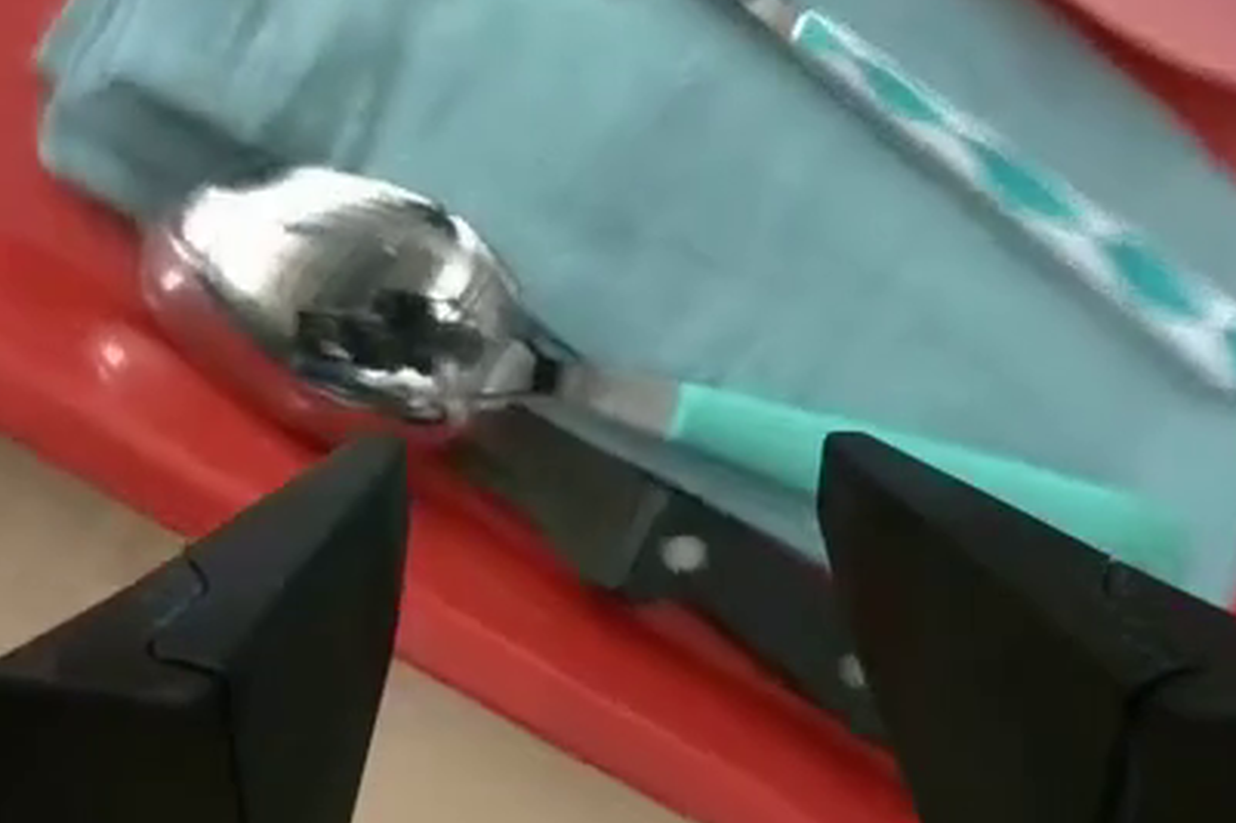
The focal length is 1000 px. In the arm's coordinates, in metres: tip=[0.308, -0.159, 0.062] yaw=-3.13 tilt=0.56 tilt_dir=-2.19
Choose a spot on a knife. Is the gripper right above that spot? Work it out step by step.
Knife: pixel (624, 519)
Going straight down, the gripper lands at: (480, 460)
Offset right in the picture ~ 0.024 m
Offset up in the picture ~ -0.010 m
Picture right, in the arm's axes = (cos(yaw), sin(yaw)) = (cos(-3.13), sin(-3.13)) = (-1.000, -0.012)
Picture up, in the arm's axes = (-sin(yaw), cos(yaw)) = (0.012, -1.000)
Move = offset right * picture right + offset up * picture up = 0.024 * (-1.000, -0.012) + (-0.010) * (0.012, -1.000) = (-0.024, 0.010) m
New position = tip + move = (0.308, -0.159) + (-0.024, 0.010) = (0.284, -0.149) m
Length of the move = sqrt((-0.024)**2 + 0.010**2) = 0.026 m
Lined up (within 0.02 m)? 0.026 >= 0.02, so no
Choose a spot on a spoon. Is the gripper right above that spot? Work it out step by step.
Spoon: pixel (352, 312)
Going straight down, the gripper lands at: (480, 460)
Offset right in the picture ~ -0.023 m
Offset up in the picture ~ 0.022 m
Picture right, in the arm's axes = (cos(yaw), sin(yaw)) = (cos(-3.13), sin(-3.13)) = (-1.000, -0.012)
Picture up, in the arm's axes = (-sin(yaw), cos(yaw)) = (0.012, -1.000)
Move = offset right * picture right + offset up * picture up = -0.023 * (-1.000, -0.012) + 0.022 * (0.012, -1.000) = (0.023, -0.022) m
New position = tip + move = (0.308, -0.159) + (0.023, -0.022) = (0.331, -0.181) m
Length of the move = sqrt(0.023**2 + (-0.022)**2) = 0.032 m
Lined up (within 0.02 m)? 0.032 >= 0.02, so no
